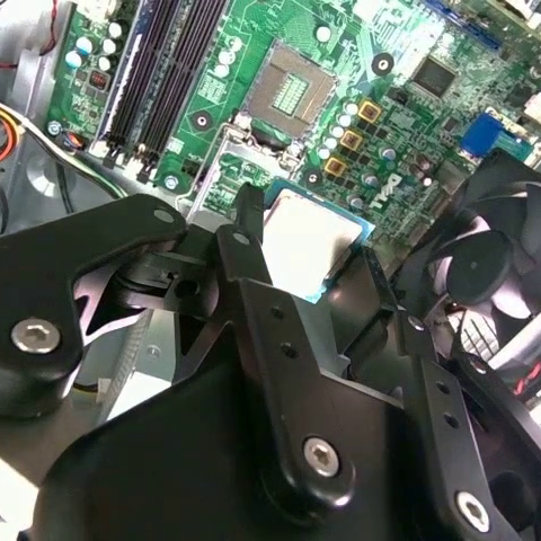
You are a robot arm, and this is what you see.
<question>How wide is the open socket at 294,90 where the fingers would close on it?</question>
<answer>40 mm</answer>
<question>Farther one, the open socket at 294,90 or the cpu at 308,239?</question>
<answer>the open socket</answer>
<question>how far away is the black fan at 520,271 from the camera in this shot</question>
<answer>185 mm</answer>
